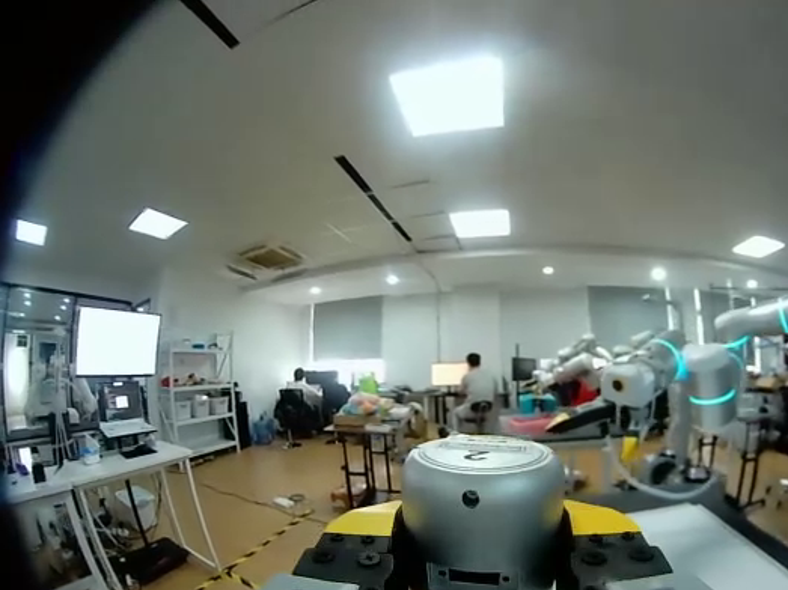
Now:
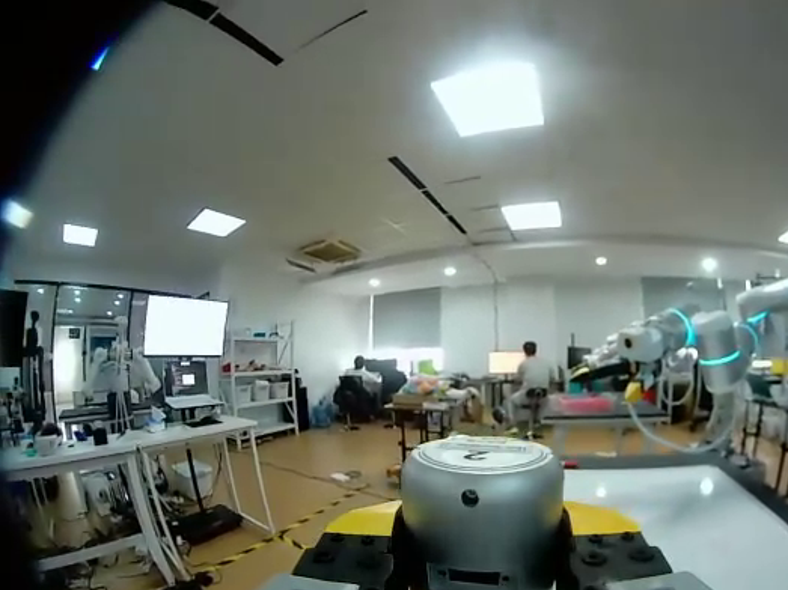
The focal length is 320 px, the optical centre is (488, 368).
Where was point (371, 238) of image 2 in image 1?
[313, 244]
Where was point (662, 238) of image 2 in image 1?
[612, 248]
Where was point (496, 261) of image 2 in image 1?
[440, 269]
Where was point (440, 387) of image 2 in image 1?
[383, 406]
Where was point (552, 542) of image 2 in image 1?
on the gripper
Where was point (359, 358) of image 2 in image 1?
[299, 370]
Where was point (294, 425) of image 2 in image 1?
[235, 442]
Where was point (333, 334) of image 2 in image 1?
[273, 345]
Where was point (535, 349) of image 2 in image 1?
[479, 361]
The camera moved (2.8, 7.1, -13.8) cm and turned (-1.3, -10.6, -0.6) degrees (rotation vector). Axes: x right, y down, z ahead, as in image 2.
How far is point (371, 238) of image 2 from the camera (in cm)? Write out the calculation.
In image 1: (313, 244)
Lens distortion: too large to triangulate
Depth ~ 360.5 cm
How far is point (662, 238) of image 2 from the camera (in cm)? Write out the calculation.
In image 1: (612, 248)
Lens distortion: too large to triangulate
Depth ~ 349.6 cm
